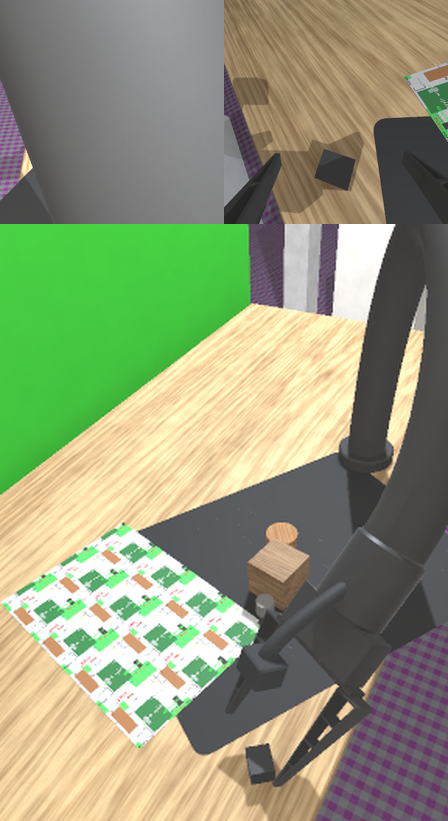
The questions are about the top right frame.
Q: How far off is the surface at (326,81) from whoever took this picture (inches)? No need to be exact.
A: around 7 inches
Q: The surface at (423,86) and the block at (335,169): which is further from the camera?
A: the surface at (423,86)
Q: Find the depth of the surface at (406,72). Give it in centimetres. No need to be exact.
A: around 18 centimetres
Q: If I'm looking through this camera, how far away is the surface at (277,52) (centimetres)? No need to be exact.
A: around 21 centimetres
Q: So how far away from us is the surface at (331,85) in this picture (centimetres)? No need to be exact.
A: around 18 centimetres
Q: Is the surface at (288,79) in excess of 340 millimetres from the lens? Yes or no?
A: no
